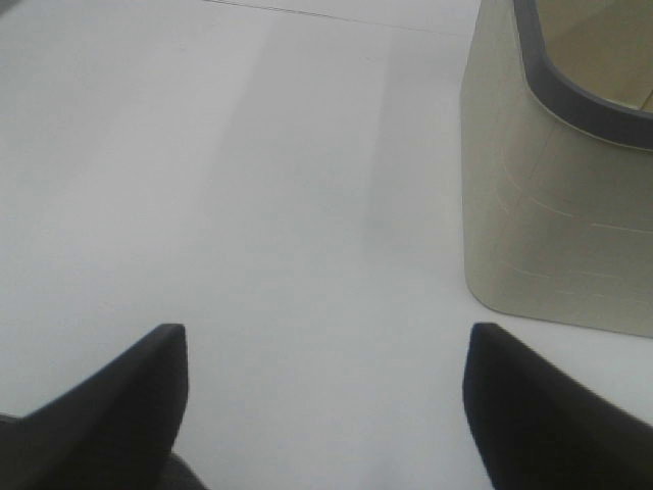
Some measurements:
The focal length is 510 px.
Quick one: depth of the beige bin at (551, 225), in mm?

313

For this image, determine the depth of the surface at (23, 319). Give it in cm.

38.3

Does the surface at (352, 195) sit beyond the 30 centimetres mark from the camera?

yep

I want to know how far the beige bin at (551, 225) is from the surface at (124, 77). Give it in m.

0.484

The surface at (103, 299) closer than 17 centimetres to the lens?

nope

